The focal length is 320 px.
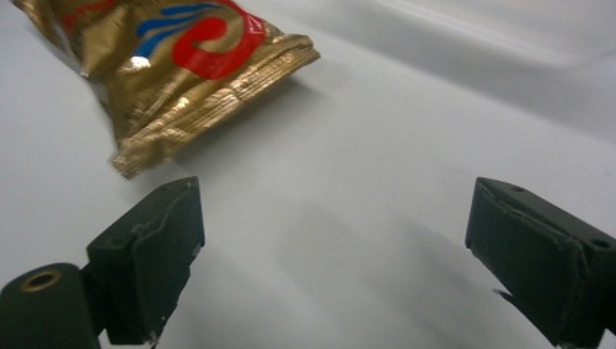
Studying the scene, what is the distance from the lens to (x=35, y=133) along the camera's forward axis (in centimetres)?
16.8

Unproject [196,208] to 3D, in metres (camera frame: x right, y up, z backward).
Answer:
(-0.031, -0.010, -0.090)

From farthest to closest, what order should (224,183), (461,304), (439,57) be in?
(439,57) → (224,183) → (461,304)

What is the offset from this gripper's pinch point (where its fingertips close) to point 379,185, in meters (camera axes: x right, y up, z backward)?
(0.023, 0.002, -0.025)

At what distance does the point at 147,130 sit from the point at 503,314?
0.15 metres

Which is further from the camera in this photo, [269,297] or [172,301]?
[269,297]

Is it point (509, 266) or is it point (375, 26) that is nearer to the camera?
point (509, 266)

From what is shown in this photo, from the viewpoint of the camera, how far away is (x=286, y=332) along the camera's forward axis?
11.5 cm

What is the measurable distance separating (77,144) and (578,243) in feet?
0.66

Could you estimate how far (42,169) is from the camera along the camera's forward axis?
0.16 meters

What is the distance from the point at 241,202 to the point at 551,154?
0.452ft

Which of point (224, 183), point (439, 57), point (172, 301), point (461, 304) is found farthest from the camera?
point (439, 57)

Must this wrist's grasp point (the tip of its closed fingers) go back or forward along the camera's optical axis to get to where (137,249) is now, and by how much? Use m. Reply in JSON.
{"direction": "back", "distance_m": 0.052}

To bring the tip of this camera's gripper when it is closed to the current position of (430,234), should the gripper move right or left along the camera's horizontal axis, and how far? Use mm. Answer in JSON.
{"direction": "right", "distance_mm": 41}

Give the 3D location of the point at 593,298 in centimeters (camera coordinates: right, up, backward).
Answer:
(5.5, -2.4, -6.0)

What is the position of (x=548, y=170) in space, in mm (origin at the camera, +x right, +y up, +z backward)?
(104, 1, -135)

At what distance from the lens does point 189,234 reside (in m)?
0.09

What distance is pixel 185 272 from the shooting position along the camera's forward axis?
3.20 inches

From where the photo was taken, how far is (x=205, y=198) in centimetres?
14.2

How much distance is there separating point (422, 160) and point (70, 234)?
0.527ft

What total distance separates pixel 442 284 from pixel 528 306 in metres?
0.05

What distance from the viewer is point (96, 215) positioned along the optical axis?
5.63 inches

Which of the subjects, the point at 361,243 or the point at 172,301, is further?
the point at 361,243

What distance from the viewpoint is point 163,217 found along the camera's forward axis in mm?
72

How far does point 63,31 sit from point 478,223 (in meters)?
0.21

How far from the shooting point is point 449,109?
0.499ft

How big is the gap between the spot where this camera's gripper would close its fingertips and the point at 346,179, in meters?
0.03
